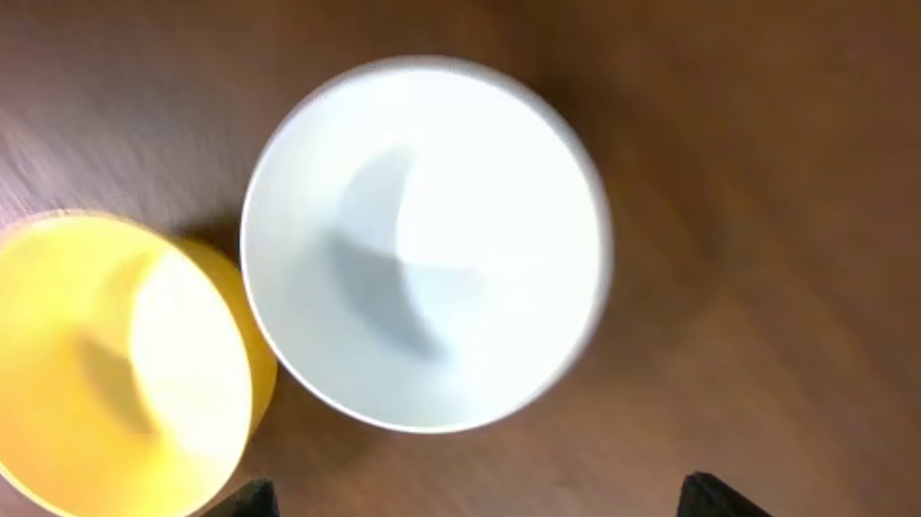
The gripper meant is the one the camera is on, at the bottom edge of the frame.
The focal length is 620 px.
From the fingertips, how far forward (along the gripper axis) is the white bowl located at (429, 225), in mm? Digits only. 157
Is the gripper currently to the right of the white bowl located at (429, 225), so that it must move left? yep
